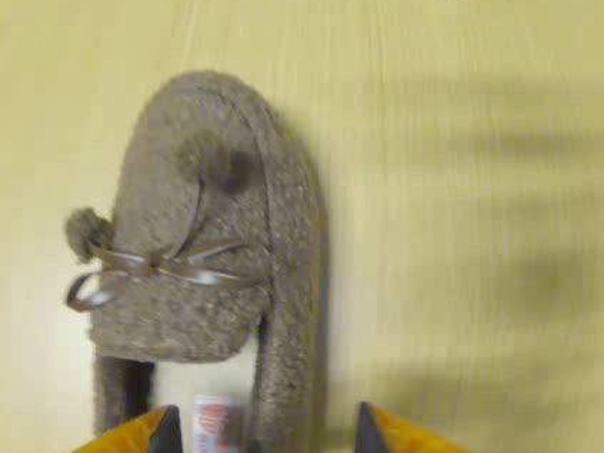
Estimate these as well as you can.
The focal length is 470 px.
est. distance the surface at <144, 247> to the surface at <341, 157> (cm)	11.8
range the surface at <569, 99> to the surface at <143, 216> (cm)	25.1
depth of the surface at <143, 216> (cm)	16.9
